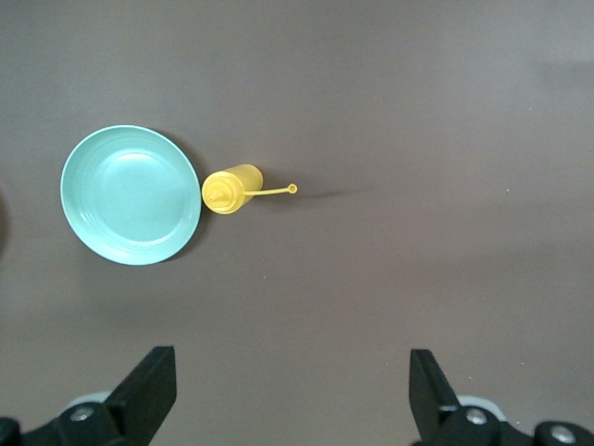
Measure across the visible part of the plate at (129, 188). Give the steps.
Actual size ≈ 19.8 cm
Opposite edges: (130, 125), (130, 264)
Apparent size = 264 − 125 = 139 px
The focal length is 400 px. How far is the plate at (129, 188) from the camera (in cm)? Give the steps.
Depth = focal length × actual size / apparent size = 400 × 19.8 / 139 = 57.0 cm
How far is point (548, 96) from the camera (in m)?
0.554
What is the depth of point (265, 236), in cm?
59.3
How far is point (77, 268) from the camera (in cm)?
60.6
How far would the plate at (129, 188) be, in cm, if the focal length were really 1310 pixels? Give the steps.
Depth = focal length × actual size / apparent size = 1310 × 19.8 / 139 = 186.6 cm
